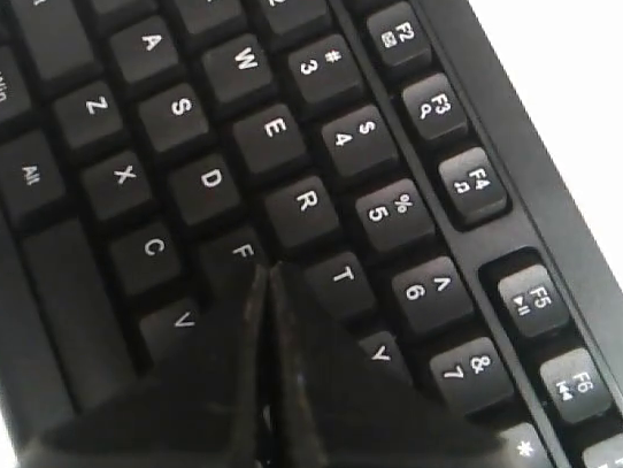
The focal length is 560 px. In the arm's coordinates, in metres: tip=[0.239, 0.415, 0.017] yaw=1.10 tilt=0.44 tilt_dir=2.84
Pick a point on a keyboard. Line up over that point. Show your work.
Keyboard: pixel (167, 107)
Going straight down, the gripper lands at: (269, 326)
Offset right in the image ~ -0.026 m
Offset up in the image ~ 0.051 m
Image right, in the arm's axes = (cos(yaw), sin(yaw)) = (cos(1.10), sin(1.10)) = (0.454, 0.891)
Image up, in the arm's axes = (-sin(yaw), cos(yaw)) = (-0.891, 0.454)
Move = offset right * image right + offset up * image up = -0.026 * (0.454, 0.891) + 0.051 * (-0.891, 0.454) = (-0.057, 0.000) m
Target = tip + move = (0.239, 0.415) + (-0.057, 0.000) = (0.182, 0.415) m
Length of the move = sqrt((-0.057)**2 + 0.000**2) = 0.057 m
Lined up before the move (within 0.02 m)? 0.057 >= 0.02, so no
